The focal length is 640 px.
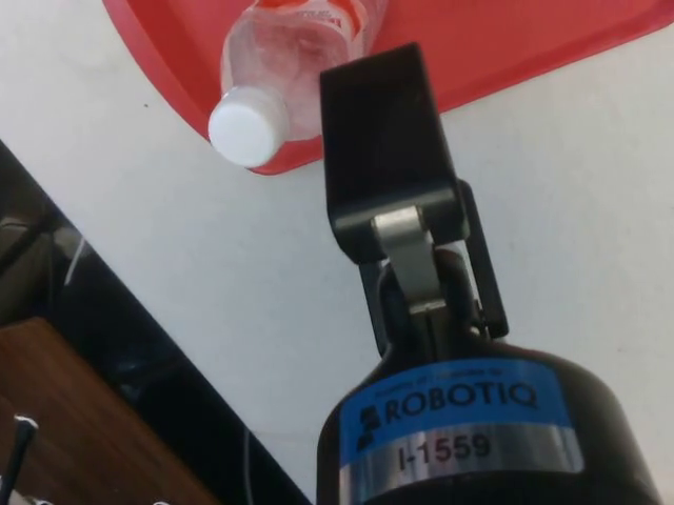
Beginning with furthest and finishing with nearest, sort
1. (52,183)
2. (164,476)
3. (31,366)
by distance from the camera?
(164,476)
(31,366)
(52,183)

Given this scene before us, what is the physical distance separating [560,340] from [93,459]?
29.74 inches

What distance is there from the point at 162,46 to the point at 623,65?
1.088 feet

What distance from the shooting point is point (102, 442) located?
0.976m

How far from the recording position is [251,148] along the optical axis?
280mm

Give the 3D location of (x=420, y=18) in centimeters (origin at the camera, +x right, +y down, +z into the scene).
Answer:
(5.7, -17.2, 45.1)

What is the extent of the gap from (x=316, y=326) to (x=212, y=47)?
0.992 ft

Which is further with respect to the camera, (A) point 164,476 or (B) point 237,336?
(A) point 164,476

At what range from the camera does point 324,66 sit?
309 millimetres

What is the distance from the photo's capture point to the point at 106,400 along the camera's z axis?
903 millimetres

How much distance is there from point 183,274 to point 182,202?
0.305 ft

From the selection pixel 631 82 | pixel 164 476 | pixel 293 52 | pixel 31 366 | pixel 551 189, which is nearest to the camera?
pixel 293 52

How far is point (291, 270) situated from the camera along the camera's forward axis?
0.633 metres

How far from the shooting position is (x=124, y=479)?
103.3cm

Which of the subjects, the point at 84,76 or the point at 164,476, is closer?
the point at 84,76

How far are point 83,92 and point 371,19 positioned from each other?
301 millimetres

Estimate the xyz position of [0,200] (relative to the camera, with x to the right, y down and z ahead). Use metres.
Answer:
(-0.899, -0.170, 1.717)

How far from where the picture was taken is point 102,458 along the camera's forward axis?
1.005m

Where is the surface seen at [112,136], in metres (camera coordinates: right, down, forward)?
(-0.202, -0.114, 0.575)

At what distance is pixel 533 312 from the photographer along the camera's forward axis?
0.602m

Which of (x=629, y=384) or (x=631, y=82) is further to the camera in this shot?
(x=629, y=384)

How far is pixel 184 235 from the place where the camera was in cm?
63.2

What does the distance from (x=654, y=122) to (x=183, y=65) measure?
35.2cm
